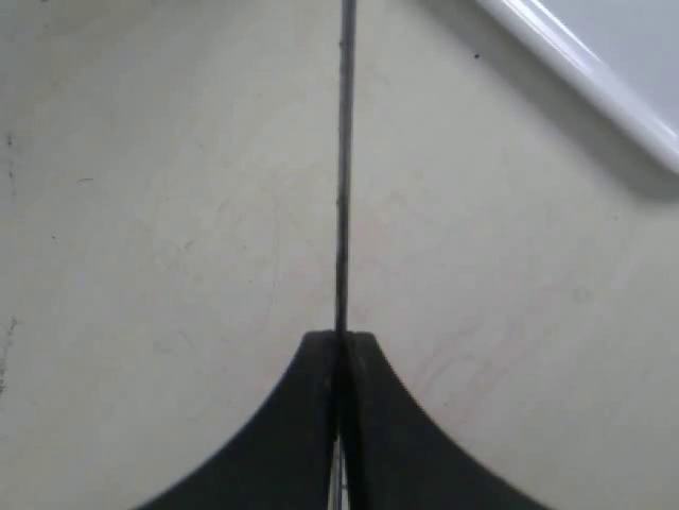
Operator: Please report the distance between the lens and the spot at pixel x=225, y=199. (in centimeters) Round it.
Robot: 21 centimeters.
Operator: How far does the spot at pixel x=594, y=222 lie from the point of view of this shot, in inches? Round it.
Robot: It's roughly 9 inches from the lens.
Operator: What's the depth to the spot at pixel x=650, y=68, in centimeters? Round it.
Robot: Estimated at 22 centimeters.
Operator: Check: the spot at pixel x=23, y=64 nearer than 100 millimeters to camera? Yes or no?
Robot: No
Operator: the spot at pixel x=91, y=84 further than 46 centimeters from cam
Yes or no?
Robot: No
